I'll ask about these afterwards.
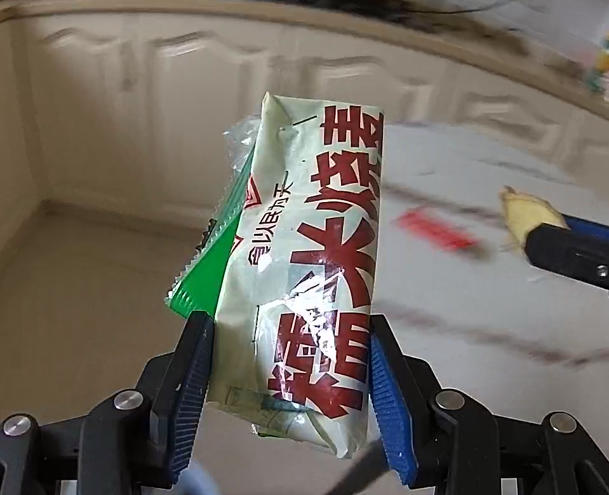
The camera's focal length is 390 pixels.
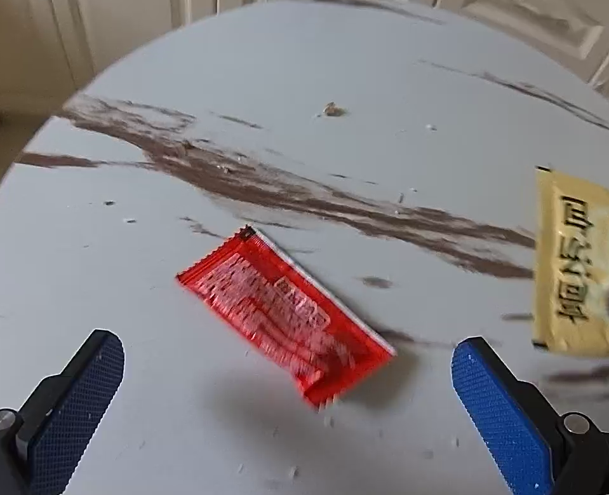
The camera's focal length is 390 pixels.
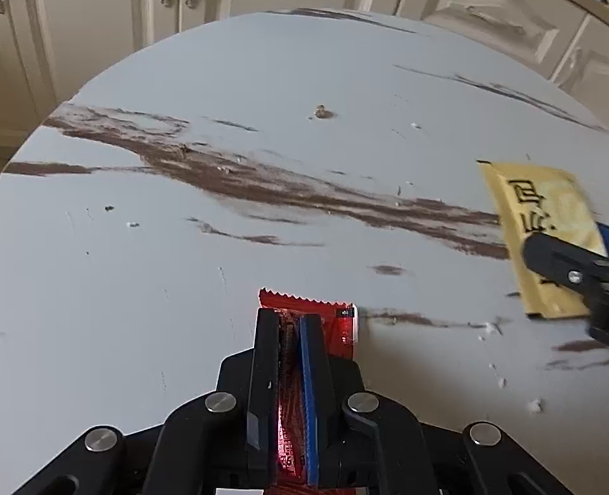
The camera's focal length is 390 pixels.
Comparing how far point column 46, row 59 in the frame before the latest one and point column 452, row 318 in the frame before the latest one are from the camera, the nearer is point column 452, row 318 in the frame before the latest one.
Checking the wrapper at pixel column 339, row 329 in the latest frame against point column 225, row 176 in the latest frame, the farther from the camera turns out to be point column 225, row 176 in the latest frame.
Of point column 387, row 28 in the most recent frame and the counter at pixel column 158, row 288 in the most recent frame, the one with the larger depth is point column 387, row 28 in the most recent frame.
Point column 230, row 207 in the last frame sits 16.7 cm from the camera.
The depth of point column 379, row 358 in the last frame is 14.1 cm.
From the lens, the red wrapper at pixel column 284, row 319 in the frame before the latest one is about 15.3 cm away.
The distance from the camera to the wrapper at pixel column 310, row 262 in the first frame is 12.1 cm.
